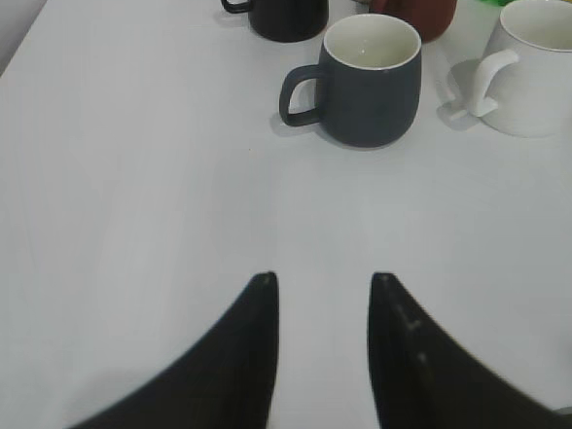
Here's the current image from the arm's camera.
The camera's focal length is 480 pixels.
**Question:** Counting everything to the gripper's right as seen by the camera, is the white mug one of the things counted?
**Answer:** yes

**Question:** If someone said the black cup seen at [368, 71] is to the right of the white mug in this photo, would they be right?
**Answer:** no

